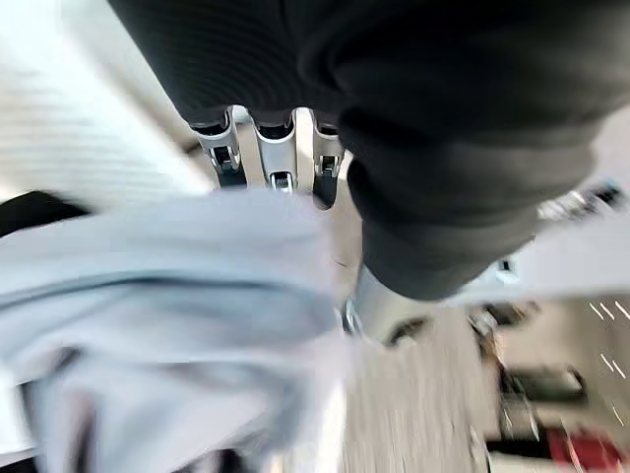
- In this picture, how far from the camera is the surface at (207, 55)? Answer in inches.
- The surface at (207, 55) sits about 2.6 in away.
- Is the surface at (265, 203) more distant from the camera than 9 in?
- no
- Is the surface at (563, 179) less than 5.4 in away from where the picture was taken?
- yes
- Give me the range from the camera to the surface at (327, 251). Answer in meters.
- That's 0.157 m.
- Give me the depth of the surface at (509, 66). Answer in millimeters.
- The surface at (509, 66) sits about 46 mm away.
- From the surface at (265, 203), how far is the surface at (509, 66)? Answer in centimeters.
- About 10.9 cm apart.
